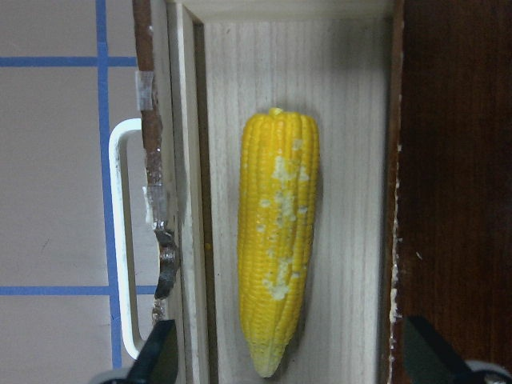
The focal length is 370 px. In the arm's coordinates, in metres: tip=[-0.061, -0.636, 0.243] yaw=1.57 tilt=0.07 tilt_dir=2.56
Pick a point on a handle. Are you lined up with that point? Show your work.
Handle: at (129, 127)
Spot straight below the gripper: (273, 276)
Gap right in the image ≈ -0.090 m
Gap up in the image ≈ 0.097 m
Image right, in the arm's axes = (cos(yaw), sin(yaw)) = (cos(1.57), sin(1.57)) = (0.001, 1.000)
Image up, in the arm's axes = (-sin(yaw), cos(yaw)) = (-1.000, 0.001)
Move = gap right · image right + gap up · image up = -0.090 · (0.001, 1.000) + 0.097 · (-1.000, 0.001) = (-0.097, -0.090) m
New position = tip + move = (-0.061, -0.636) + (-0.097, -0.090) = (-0.158, -0.726) m
Length of the move = √((-0.097)² + (-0.090)²) = 0.132 m
Lined up (within 0.02 m)? 0.132 ≥ 0.02, so no
